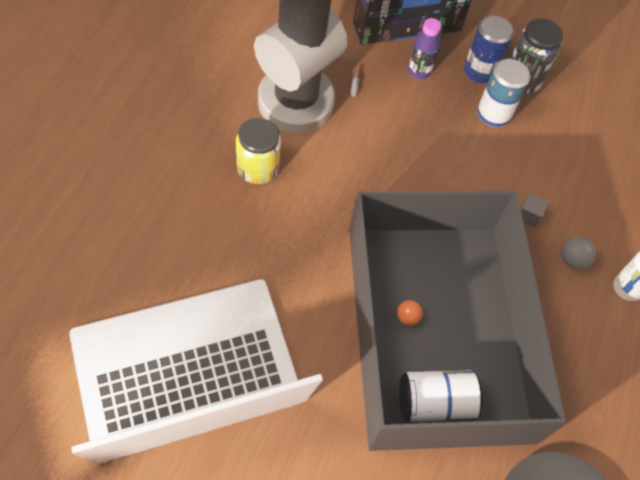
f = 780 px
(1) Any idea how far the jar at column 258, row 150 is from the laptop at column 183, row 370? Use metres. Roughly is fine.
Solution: 0.4m.
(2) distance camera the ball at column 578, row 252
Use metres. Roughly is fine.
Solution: 1.3m.
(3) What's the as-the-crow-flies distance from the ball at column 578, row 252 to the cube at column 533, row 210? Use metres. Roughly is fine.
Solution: 0.1m.
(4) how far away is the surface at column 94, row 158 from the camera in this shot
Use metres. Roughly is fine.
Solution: 1.4m.
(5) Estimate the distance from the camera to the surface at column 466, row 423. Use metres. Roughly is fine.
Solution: 1.1m.
